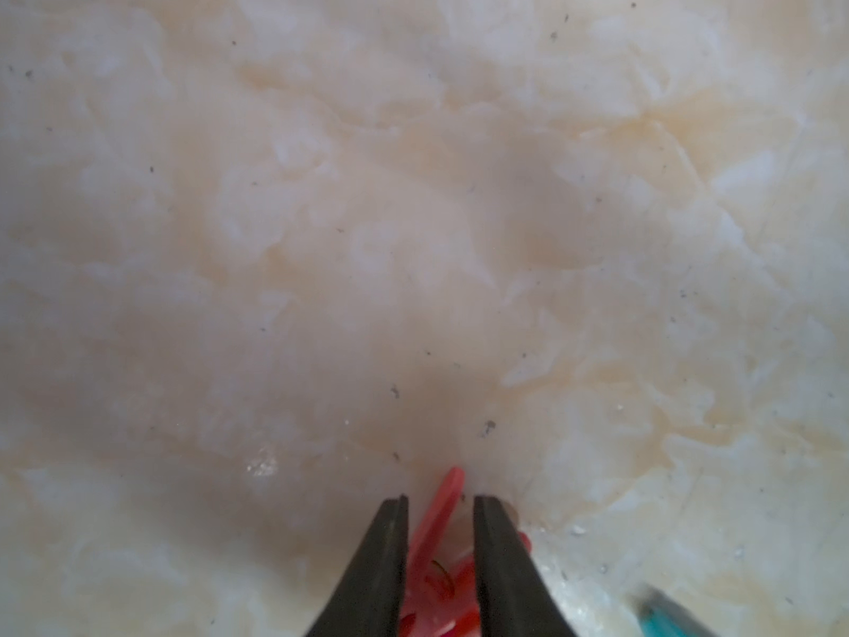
Is the separation between the red clothespin at <439, 519> and the tool tip below 3 centimetres? Write 1 for yes and 0 for no.
1
